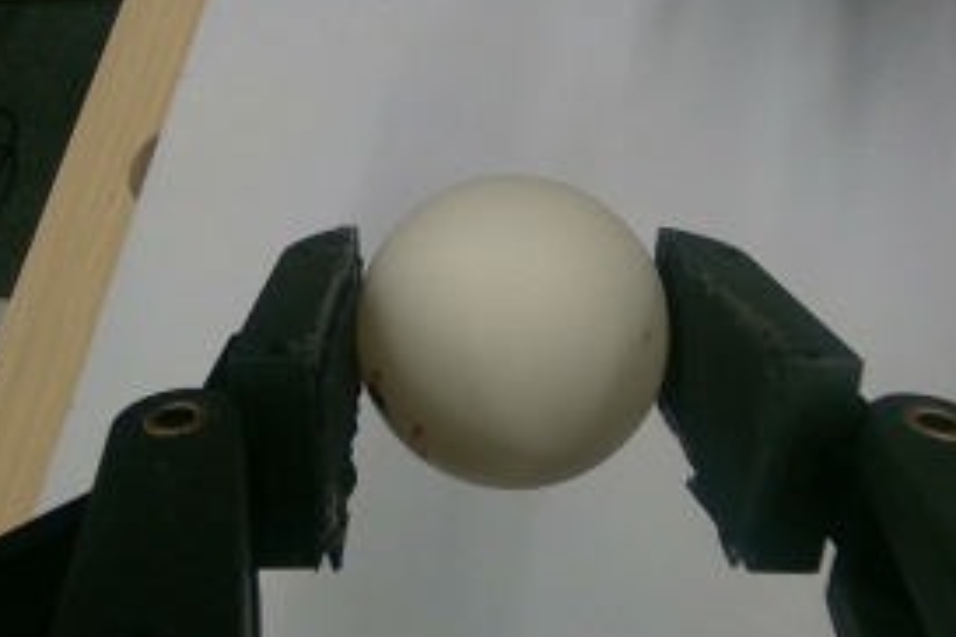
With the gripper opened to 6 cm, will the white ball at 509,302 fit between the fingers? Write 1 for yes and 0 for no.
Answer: 1
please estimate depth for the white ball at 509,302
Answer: 3.1 in
